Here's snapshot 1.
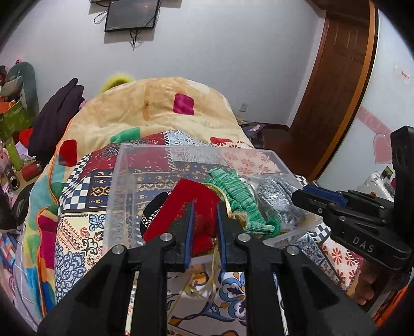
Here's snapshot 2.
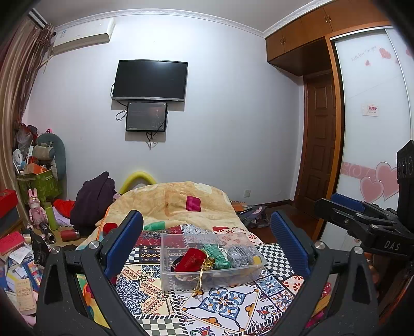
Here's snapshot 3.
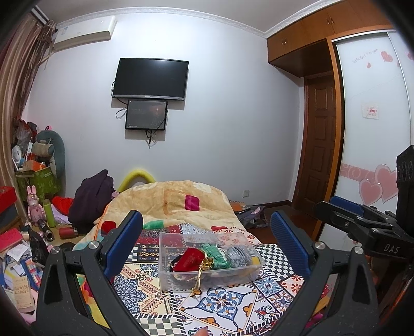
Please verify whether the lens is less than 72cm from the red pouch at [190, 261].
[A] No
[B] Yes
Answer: B
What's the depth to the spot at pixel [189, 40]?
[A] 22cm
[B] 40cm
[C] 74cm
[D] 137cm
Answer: D
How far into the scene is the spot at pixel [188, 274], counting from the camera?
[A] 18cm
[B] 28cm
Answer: B
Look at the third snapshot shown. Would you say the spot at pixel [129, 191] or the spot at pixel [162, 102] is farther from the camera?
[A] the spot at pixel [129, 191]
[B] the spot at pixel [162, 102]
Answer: B
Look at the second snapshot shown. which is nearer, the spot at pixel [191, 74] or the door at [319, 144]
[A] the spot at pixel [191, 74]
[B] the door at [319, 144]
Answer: A
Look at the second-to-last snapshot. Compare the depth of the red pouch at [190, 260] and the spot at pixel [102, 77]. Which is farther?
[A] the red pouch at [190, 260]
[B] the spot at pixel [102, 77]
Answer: B
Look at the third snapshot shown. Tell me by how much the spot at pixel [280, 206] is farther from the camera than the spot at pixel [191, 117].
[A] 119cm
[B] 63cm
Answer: B
